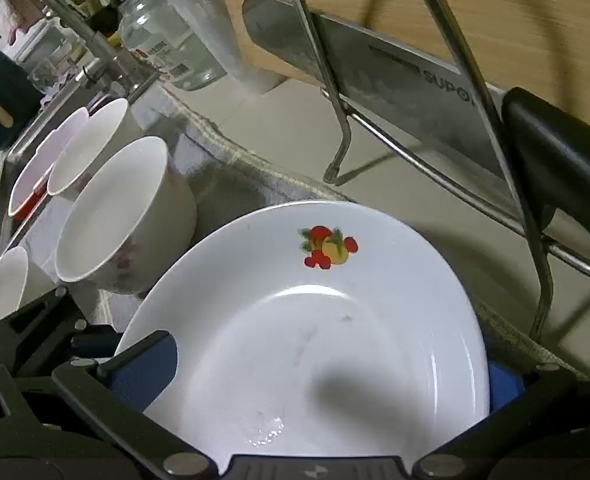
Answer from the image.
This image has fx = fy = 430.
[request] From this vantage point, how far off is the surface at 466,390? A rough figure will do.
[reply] 10 centimetres.
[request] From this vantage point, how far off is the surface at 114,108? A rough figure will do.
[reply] 38 centimetres.
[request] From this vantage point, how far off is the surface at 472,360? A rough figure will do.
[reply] 11 centimetres.
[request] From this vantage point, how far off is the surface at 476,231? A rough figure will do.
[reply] 18 centimetres.
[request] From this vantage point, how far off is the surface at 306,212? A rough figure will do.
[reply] 17 centimetres.
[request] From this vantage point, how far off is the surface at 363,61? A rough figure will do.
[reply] 15 centimetres.
